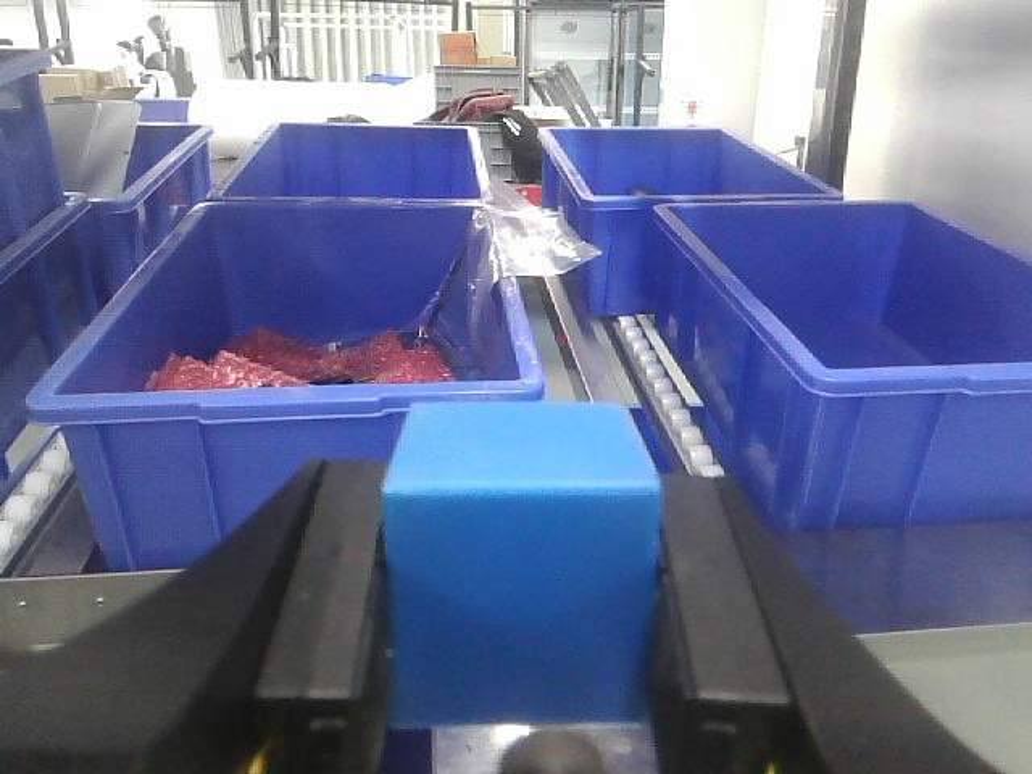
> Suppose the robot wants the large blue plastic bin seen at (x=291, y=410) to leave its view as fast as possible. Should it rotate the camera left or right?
right
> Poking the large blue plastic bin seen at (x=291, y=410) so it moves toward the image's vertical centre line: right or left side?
left
